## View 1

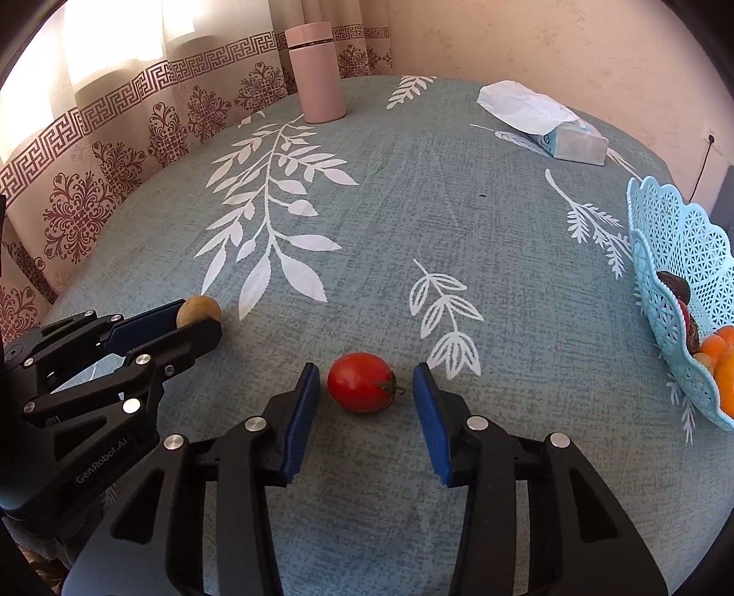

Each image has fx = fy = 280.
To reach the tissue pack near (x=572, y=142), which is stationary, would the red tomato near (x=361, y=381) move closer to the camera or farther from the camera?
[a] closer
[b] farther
b
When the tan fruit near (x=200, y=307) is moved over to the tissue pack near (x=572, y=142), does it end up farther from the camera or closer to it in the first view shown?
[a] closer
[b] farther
b
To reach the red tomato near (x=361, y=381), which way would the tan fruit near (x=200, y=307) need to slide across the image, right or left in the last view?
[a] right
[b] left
a
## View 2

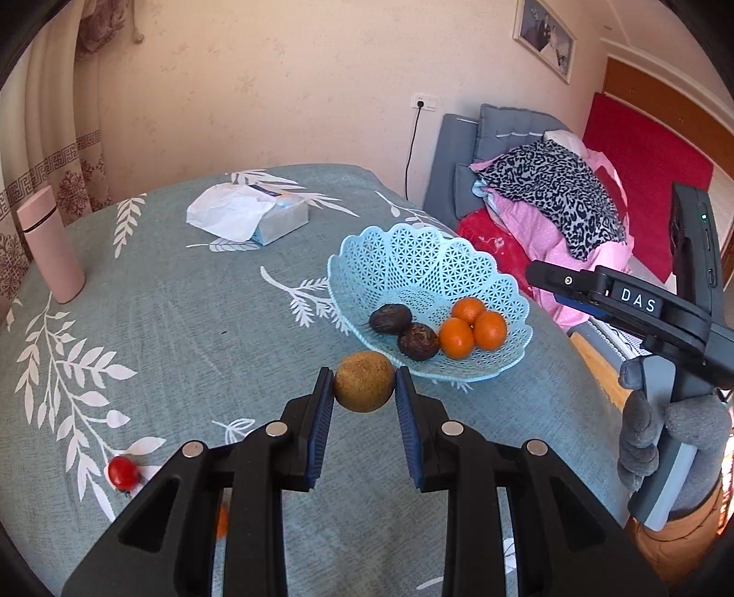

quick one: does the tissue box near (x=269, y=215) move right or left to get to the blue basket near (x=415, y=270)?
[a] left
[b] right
b
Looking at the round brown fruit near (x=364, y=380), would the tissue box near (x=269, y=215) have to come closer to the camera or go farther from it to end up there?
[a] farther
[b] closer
b
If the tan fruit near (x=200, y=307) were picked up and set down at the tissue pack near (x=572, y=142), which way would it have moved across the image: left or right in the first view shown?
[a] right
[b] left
a
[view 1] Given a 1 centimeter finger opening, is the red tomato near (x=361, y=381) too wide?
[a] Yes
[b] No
a
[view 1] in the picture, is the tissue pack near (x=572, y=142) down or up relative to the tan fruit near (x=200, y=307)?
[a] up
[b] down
a
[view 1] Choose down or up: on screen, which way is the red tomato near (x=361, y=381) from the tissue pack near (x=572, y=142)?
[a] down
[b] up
a
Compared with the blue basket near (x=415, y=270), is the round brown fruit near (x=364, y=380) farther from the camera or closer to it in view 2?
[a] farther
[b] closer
b
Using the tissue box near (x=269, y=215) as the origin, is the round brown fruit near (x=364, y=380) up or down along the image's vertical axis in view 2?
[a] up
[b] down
b
